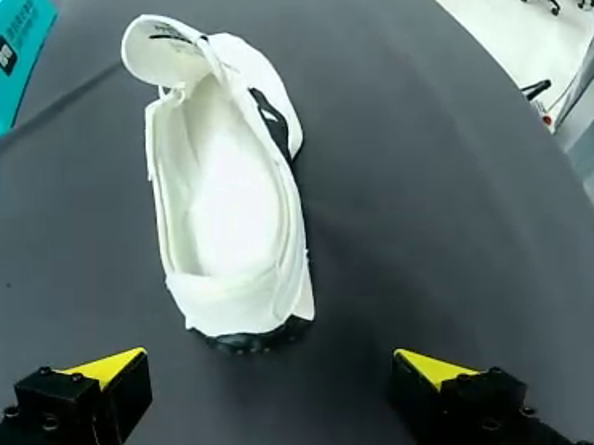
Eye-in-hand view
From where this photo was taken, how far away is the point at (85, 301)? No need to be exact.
24 centimetres from the camera.
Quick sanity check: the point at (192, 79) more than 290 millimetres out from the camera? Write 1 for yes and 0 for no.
0
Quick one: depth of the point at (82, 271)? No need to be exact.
The point at (82, 271) sits about 25 centimetres away.
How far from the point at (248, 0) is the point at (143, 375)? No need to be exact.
~49 centimetres
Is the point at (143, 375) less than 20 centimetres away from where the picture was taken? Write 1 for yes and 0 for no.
1
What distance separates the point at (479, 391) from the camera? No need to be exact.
Around 7 centimetres.
